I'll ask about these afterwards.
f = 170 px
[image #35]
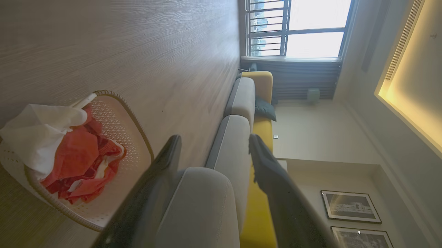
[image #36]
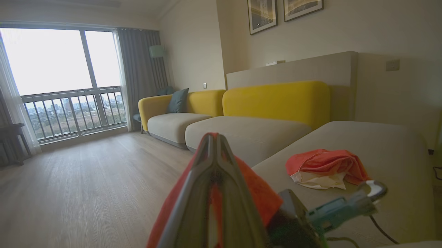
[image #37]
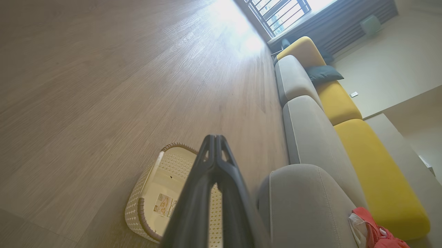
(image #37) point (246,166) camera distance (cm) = 93.0
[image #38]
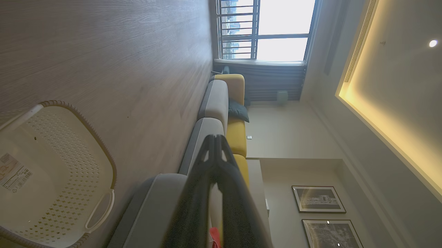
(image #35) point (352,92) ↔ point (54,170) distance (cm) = 440.8
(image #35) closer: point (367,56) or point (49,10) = point (49,10)
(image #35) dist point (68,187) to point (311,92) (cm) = 401.5
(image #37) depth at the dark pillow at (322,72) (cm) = 253.0
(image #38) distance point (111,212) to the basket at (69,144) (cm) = 40.7
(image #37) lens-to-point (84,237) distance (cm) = 35.5
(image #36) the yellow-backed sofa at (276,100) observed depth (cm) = 159.2
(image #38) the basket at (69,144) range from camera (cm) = 42.4
